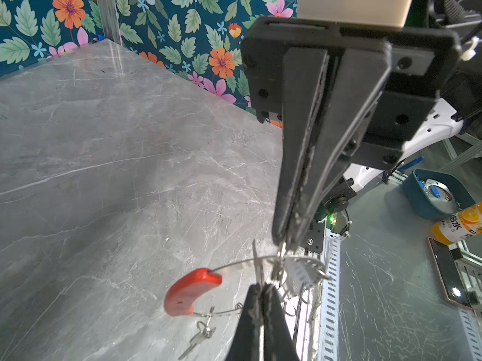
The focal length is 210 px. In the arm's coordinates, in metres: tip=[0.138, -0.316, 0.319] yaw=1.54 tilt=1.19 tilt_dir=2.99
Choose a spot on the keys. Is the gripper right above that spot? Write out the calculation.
Keys: at (201, 335)
Going straight down, the gripper lands at: (199, 347)
Offset right in the image: about -0.001 m
Offset up in the image: about 0.013 m
Image right, in the arm's axes = (cos(yaw), sin(yaw)) = (cos(1.54), sin(1.54)) = (0.031, 1.000)
Image up, in the arm's axes = (-sin(yaw), cos(yaw)) = (-1.000, 0.031)
Move = offset right * image right + offset up * image up = -0.001 * (0.031, 1.000) + 0.013 * (-1.000, 0.031) = (-0.013, -0.001) m
New position = tip + move = (0.138, -0.316) + (-0.013, -0.001) = (0.125, -0.317) m
Distance to move = sqrt((-0.013)^2 + (-0.001)^2) = 0.013 m
Lined up (within 0.02 m)? 0.013 < 0.02, so yes
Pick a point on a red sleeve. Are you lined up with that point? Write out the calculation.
Red sleeve: at (191, 291)
Going straight down, the gripper lands at: (199, 347)
Offset right in the image: about -0.030 m
Offset up in the image: about 0.010 m
Image right, in the arm's axes = (cos(yaw), sin(yaw)) = (cos(1.54), sin(1.54)) = (0.031, 1.000)
Image up, in the arm's axes = (-sin(yaw), cos(yaw)) = (-1.000, 0.031)
Move = offset right * image right + offset up * image up = -0.030 * (0.031, 1.000) + 0.010 * (-1.000, 0.031) = (-0.011, -0.030) m
New position = tip + move = (0.138, -0.316) + (-0.011, -0.030) = (0.127, -0.346) m
Distance to move = sqrt((-0.011)^2 + (-0.030)^2) = 0.032 m
Lined up (within 0.02 m)? 0.032 >= 0.02, so no
